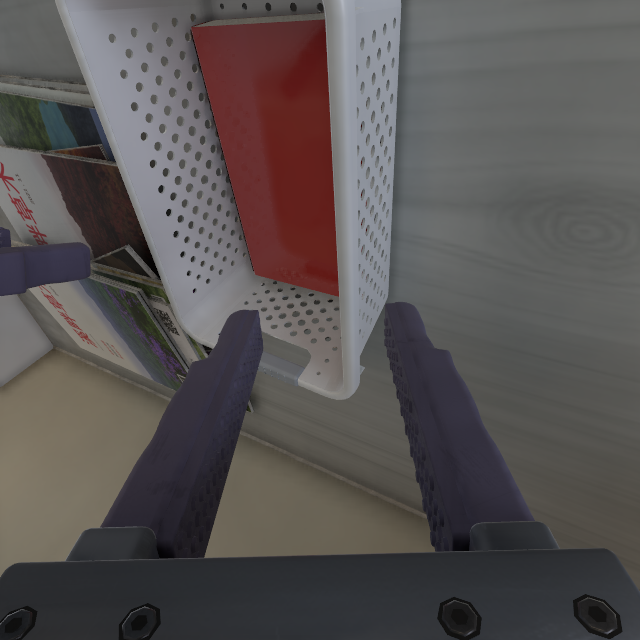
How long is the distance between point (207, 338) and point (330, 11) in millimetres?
253

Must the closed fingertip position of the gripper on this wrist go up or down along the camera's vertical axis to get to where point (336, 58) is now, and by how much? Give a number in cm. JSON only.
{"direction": "up", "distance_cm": 9.8}

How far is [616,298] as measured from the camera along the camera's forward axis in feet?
0.852

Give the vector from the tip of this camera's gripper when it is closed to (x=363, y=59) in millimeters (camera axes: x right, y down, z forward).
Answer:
(18, -115, 26)

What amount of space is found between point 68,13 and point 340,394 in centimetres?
25.6

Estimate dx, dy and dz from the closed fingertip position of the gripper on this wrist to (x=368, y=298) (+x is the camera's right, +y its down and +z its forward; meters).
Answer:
(0.031, -0.017, 0.127)

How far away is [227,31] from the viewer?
254 millimetres

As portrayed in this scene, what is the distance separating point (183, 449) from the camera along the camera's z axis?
0.312 ft

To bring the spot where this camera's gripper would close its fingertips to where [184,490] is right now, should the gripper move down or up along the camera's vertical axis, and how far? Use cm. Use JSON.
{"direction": "down", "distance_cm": 3.0}

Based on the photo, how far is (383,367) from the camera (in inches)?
16.06

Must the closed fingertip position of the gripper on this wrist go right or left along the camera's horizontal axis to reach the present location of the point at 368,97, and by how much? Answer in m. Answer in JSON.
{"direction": "right", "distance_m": 0.022}

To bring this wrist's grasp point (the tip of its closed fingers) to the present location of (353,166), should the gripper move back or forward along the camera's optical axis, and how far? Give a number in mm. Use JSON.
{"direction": "forward", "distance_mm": 26}

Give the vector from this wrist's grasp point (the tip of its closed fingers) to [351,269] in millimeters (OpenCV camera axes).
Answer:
(15, -28, 60)

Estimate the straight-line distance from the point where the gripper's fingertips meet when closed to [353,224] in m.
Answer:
0.067

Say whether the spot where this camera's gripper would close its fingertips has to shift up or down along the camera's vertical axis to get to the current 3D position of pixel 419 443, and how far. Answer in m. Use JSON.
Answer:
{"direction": "down", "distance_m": 0.025}

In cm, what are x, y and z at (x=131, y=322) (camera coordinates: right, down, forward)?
(-21.2, 0.3, 50.5)

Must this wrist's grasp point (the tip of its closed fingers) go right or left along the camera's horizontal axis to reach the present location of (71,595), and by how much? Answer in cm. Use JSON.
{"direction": "left", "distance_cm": 3.2}

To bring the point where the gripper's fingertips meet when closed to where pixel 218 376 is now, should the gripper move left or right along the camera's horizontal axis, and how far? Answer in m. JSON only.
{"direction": "left", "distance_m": 0.029}

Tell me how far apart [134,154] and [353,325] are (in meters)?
0.168

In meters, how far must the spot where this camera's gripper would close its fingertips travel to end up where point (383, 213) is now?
0.136
